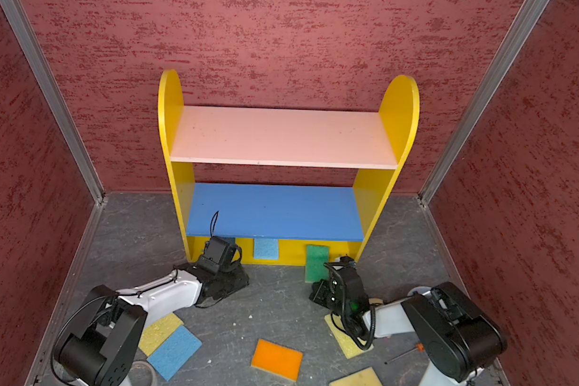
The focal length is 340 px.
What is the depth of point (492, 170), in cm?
95.3
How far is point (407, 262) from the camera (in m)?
1.064
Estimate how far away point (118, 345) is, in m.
0.463
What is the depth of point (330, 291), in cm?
88.4
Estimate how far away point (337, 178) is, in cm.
121.5
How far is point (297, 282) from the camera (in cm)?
100.9
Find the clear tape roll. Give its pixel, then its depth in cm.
(154, 380), 81.7 cm
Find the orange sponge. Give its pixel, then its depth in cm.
(275, 358), 85.7 cm
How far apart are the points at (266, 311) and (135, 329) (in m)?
0.524
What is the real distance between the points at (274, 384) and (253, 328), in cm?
15.0
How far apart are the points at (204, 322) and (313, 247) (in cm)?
39.7
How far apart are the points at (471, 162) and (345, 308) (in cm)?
65.5
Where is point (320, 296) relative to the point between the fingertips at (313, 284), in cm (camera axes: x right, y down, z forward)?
-0.3, 1.4, -10.6
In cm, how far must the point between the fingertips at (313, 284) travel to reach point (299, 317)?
11.2
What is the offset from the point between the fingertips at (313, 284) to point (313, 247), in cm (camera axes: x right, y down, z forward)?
0.9, -10.6, 5.3
